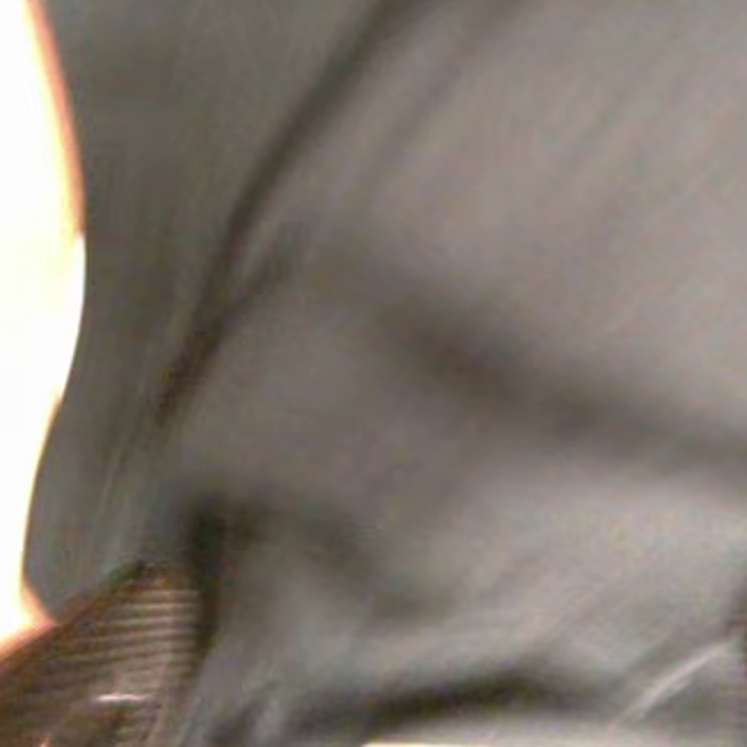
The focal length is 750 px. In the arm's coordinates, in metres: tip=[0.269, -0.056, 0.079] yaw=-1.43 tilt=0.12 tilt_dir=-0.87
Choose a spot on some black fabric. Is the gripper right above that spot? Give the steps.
Black fabric: pixel (640, 241)
Where the gripper would land: (423, 339)
Error right in the picture: about 0.051 m
Error up in the picture: about 0.023 m
Picture right, in the arm's axes = (cos(yaw), sin(yaw)) = (cos(-1.43), sin(-1.43)) = (0.140, -0.990)
Picture up, in the arm's axes = (-sin(yaw), cos(yaw)) = (0.990, 0.140)
Move = error right * picture right + error up * picture up = 0.051 * (0.140, -0.990) + 0.023 * (0.990, 0.140) = (0.030, -0.047) m
Target = tip + move = (0.269, -0.056) + (0.030, -0.047) = (0.299, -0.103) m
Length of the move = sqrt(0.030^2 + (-0.047)^2) = 0.056 m
Lined up (within 0.02 m)? 0.056 >= 0.02, so no
